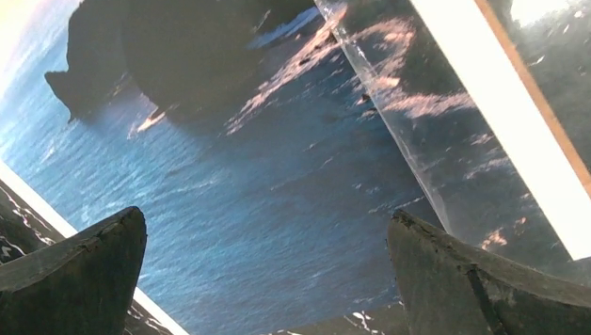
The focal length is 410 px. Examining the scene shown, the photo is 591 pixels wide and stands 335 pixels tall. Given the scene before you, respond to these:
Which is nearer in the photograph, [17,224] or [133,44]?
[133,44]

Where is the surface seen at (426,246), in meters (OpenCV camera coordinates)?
(0.036, 0.021, 0.113)

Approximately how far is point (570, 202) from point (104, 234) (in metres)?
0.180

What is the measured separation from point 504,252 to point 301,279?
0.112 metres

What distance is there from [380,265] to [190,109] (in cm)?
13.1

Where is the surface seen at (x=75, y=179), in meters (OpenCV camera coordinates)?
(-0.142, 0.008, 0.255)

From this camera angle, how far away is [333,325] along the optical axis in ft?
0.899

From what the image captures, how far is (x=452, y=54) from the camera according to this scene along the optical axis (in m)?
0.155

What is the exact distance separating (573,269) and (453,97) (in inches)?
4.23

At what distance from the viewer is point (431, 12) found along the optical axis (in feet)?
0.487

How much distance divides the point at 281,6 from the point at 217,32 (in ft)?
0.103

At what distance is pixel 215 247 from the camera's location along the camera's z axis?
255 mm

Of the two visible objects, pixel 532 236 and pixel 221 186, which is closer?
pixel 532 236

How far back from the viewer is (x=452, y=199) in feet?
0.622

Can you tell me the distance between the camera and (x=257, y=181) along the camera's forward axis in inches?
8.46

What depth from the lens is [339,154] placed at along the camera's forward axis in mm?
192

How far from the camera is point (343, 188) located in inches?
7.98

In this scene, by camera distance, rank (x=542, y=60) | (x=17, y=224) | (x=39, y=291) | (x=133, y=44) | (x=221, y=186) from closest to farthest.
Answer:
(x=39, y=291) → (x=542, y=60) → (x=133, y=44) → (x=221, y=186) → (x=17, y=224)

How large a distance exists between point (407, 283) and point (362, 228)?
0.274ft

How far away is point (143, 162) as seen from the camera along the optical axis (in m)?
0.230

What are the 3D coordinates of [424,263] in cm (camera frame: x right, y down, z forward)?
(3.6, 2.7, 11.5)

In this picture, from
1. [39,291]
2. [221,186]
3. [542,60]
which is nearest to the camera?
[39,291]

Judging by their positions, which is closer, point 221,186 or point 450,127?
point 450,127
